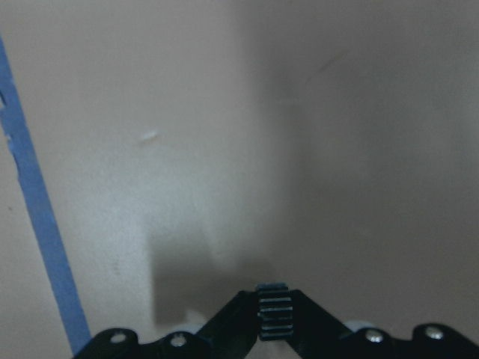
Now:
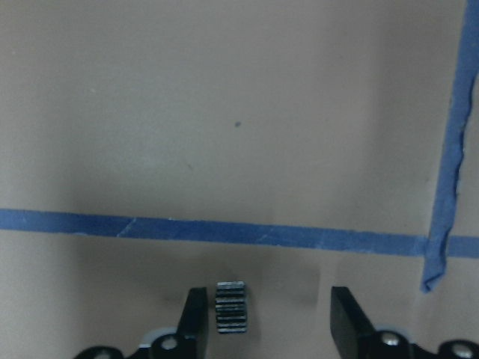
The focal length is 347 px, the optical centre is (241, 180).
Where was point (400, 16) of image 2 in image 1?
out of view
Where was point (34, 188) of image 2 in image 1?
out of view
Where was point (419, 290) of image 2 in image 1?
out of view
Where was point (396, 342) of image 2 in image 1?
on the gripper
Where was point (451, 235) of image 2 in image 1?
out of view
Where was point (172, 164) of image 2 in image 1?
out of view
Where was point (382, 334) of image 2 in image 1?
on the gripper
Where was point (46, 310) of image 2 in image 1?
[157, 70]
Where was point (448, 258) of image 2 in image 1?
out of view
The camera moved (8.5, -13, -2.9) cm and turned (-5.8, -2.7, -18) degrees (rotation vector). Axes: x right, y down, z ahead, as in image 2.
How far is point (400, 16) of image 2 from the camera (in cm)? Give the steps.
Same point in image 1: out of view, so can't triangulate
Depth ≈ 13.9 cm
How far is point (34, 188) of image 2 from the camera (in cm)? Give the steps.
Same point in image 1: out of view, so can't triangulate
Depth ≈ 15.7 cm
